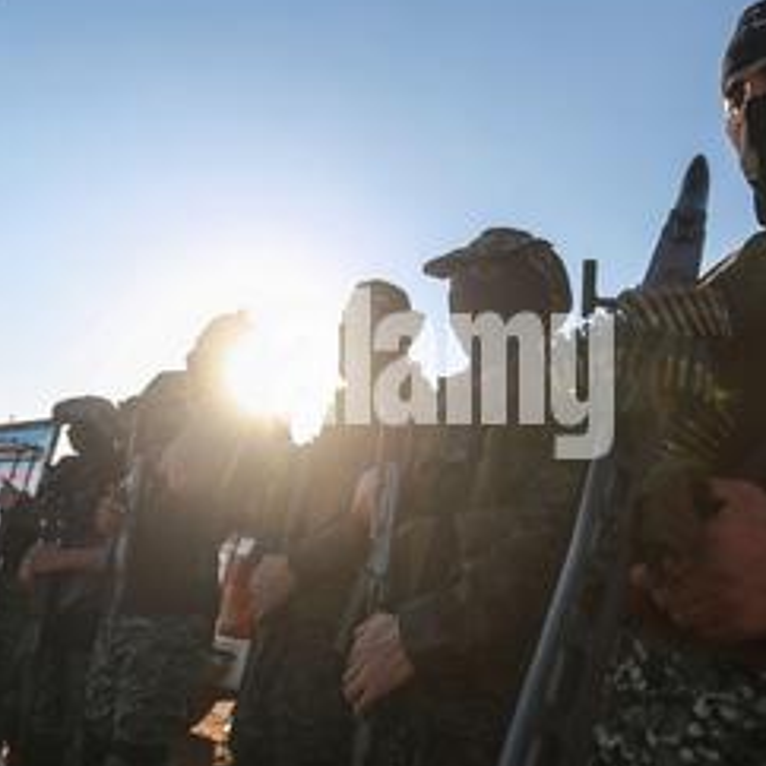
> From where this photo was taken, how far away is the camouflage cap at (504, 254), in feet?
approx. 5.1 feet
